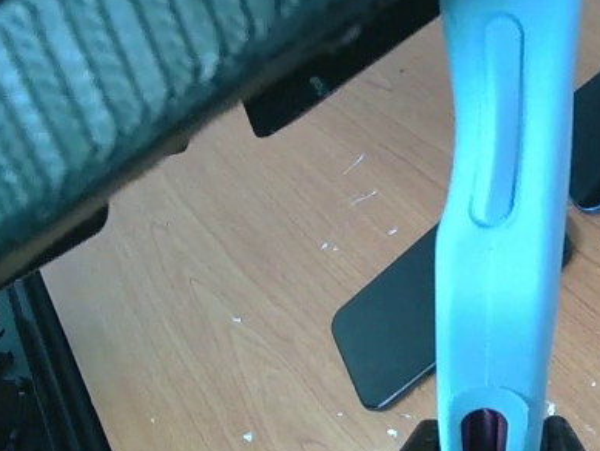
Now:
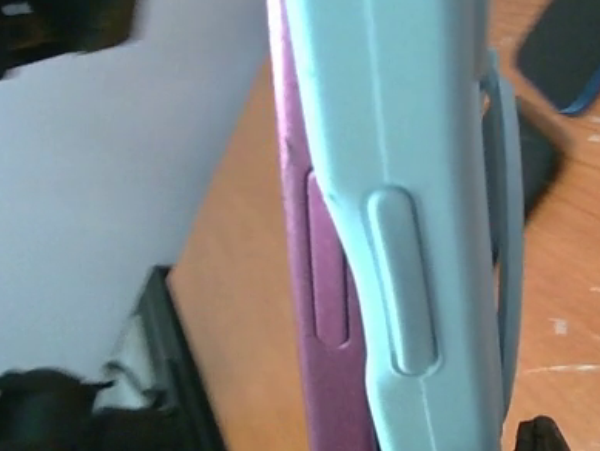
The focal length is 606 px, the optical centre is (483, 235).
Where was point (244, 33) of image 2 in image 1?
out of view
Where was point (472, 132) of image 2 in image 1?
moved
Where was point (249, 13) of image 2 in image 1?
out of view
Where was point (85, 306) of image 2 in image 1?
out of view
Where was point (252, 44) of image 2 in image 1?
out of view
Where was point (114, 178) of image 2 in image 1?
out of view
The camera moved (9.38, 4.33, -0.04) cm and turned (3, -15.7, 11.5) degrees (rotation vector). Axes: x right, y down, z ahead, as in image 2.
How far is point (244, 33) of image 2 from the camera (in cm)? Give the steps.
Same point in image 1: out of view, so can't triangulate
Estimated depth ≈ 72.3 cm
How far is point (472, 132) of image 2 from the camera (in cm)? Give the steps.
Same point in image 1: it moved, so can't triangulate
Estimated depth ≈ 4.3 cm
